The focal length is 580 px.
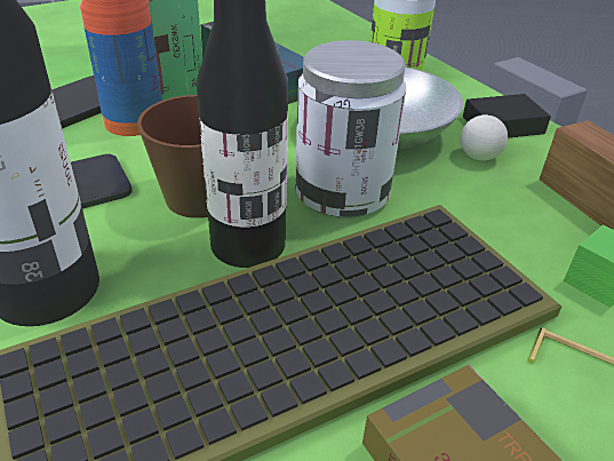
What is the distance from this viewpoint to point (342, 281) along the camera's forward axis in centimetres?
41.3

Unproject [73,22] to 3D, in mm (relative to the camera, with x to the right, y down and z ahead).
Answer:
(-339, -303, 833)

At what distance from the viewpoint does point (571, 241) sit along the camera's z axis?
48.0 cm

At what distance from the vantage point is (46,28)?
81.3 centimetres

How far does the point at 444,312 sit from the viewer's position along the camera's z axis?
1.284 ft

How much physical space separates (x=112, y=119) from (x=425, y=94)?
32.7 centimetres

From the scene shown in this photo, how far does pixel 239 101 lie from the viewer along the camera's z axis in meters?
0.35

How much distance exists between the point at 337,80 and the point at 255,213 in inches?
4.38

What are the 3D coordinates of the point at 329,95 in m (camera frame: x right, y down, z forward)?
(0.017, -0.099, 0.427)

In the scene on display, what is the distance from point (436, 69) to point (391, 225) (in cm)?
35.4

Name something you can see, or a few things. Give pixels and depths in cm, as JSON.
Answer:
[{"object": "cube", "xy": [606, 264], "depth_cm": 41.2}, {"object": "bottle", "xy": [242, 104], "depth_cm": 35.5}, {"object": "jar", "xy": [348, 126], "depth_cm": 43.2}, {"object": "keyboard", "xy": [236, 368], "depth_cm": 34.8}]

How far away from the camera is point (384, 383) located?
0.35 m

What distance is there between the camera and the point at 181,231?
47.2cm

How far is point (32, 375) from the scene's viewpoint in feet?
1.12
